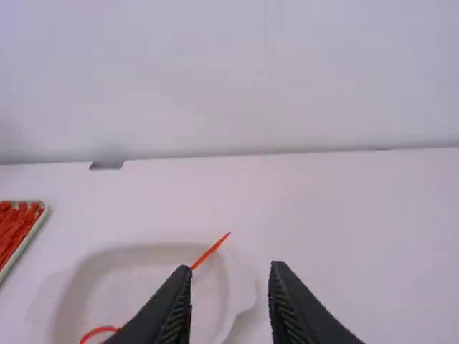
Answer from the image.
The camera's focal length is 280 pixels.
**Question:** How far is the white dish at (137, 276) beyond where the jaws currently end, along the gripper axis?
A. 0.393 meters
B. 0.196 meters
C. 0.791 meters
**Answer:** B.

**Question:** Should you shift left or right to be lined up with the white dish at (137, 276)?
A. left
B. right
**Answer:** A.

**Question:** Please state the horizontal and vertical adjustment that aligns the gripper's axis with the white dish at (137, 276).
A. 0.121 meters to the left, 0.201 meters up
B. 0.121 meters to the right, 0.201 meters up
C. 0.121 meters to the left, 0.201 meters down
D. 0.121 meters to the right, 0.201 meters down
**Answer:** C.

